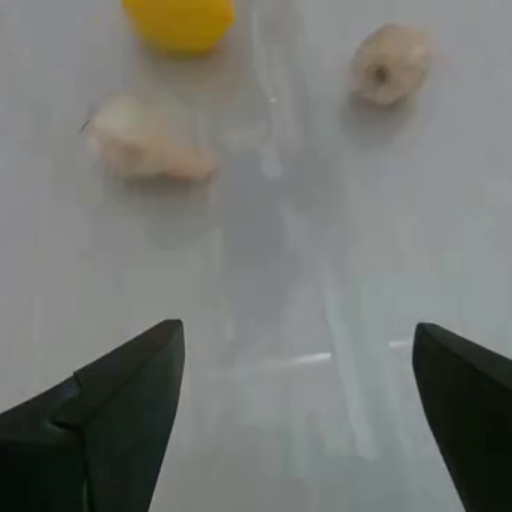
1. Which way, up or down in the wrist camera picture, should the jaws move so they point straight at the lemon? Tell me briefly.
That's a move up.
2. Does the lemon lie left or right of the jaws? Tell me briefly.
Hmm, left.
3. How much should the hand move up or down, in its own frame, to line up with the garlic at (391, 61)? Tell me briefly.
Go 6.7cm up.
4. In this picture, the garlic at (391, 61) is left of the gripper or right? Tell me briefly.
For the garlic at (391, 61), it's right.
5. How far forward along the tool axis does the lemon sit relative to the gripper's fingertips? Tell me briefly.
Estimated 19.7cm.
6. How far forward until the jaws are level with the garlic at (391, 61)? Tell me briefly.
16.6cm.
